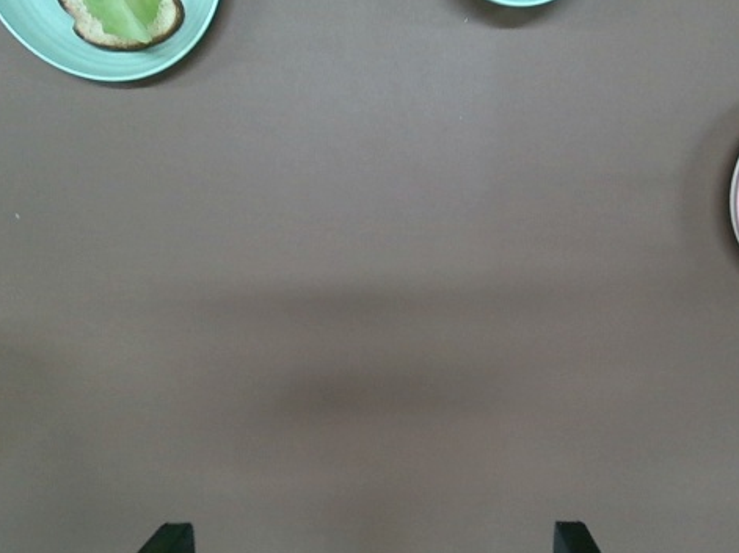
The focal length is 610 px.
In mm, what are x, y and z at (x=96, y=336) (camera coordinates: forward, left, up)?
(609, 265, -59)

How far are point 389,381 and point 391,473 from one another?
10.4 centimetres

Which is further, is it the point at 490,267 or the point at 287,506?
the point at 287,506

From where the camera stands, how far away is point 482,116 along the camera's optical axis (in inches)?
21.84

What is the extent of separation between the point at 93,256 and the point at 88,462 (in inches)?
8.58

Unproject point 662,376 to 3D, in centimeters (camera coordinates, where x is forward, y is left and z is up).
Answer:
(59.8, -30.1, -10.3)

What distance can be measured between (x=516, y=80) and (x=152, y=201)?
13.82 inches

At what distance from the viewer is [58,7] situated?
542mm

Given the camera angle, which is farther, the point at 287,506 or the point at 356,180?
the point at 287,506

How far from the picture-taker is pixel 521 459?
621mm

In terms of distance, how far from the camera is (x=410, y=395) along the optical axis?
24.02 inches

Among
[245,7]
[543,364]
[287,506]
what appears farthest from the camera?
[287,506]

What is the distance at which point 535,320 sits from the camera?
591mm

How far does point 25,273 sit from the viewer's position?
59.9 centimetres

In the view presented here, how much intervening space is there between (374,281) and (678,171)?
12.08 inches

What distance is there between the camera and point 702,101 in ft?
1.79

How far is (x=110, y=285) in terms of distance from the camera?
1.963 ft

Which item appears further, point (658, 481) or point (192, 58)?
point (658, 481)

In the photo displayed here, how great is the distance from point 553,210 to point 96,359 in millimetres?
468

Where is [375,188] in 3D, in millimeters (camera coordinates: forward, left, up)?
(571, -7, 81)

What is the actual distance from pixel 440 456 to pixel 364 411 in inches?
3.69

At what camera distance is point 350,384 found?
0.61 metres

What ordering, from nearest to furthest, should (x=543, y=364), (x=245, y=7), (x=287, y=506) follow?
(x=245, y=7), (x=543, y=364), (x=287, y=506)
